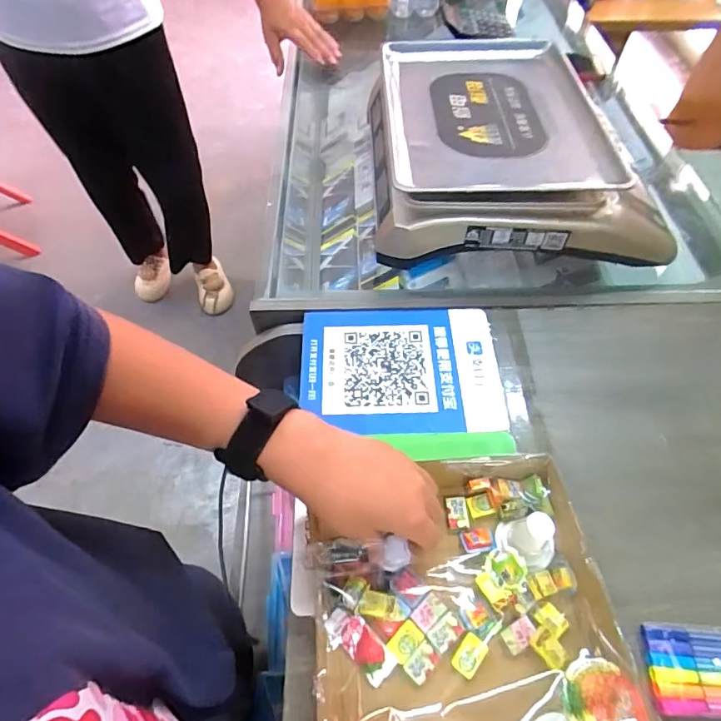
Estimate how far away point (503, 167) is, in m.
0.553
